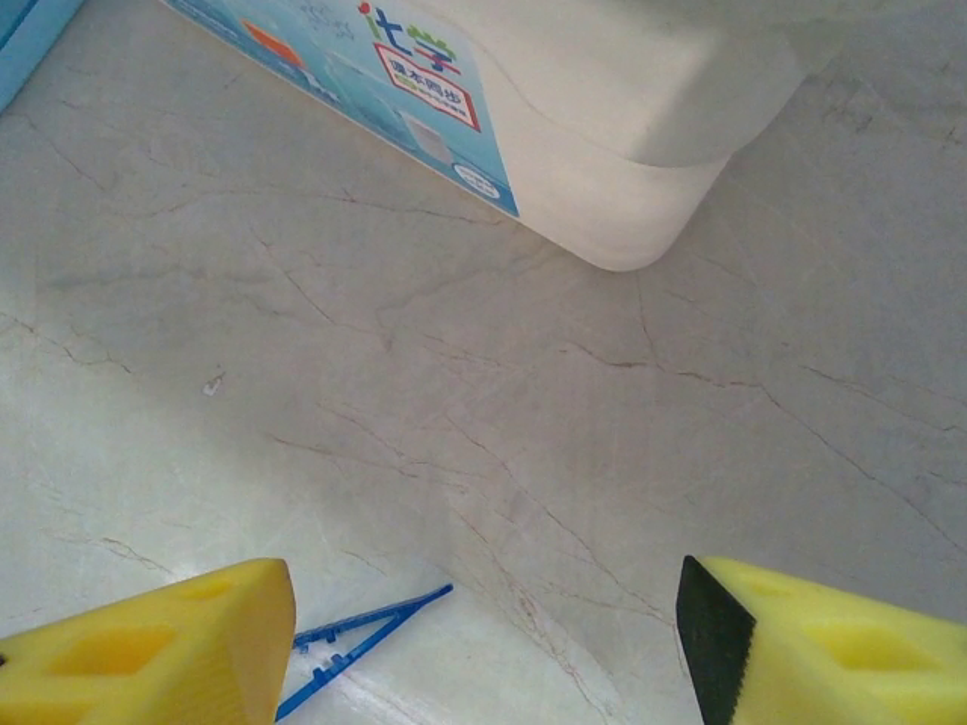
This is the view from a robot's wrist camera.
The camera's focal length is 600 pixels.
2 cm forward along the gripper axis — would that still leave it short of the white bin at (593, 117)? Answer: Yes
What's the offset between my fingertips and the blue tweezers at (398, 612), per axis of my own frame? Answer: Left 2.9 cm, down 9.7 cm, forward 8.0 cm
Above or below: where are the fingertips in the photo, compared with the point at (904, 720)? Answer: Above
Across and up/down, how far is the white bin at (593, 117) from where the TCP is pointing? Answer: Right 2.0 cm, up 6.5 cm
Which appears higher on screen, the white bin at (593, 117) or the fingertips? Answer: The white bin at (593, 117)
